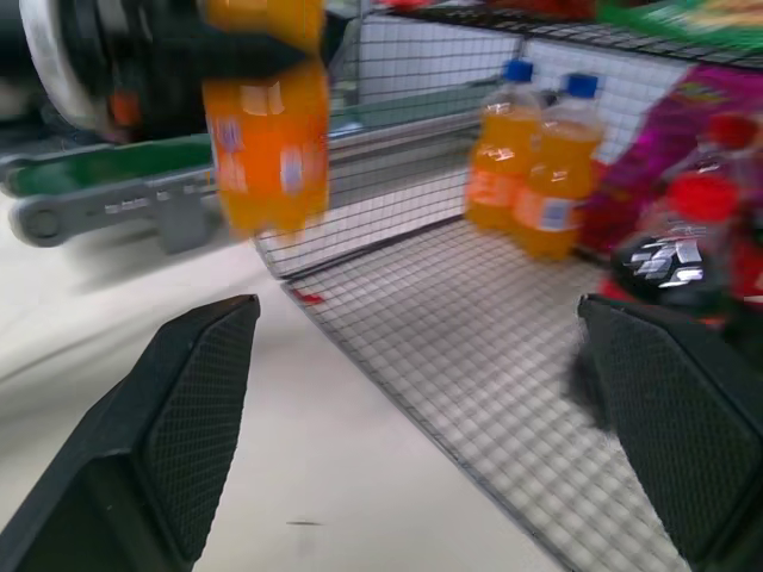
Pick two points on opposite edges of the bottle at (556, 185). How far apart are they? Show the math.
Physical size ≈ 15.6 cm
Edges: (535, 255), (591, 77)
Size in pixels = √((591 − 535)² + (255 − 77)²) = 187 px
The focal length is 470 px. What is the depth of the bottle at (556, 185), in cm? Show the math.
Depth = focal length × physical size / size in pixels = 470 × 15.6 / 187 = 39.2 cm
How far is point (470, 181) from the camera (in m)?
0.475
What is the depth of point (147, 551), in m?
0.060
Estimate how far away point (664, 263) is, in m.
0.238
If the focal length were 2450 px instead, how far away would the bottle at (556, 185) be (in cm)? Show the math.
Depth = focal length × physical size / size in pixels = 2450 × 15.6 / 187 = 204.4 cm
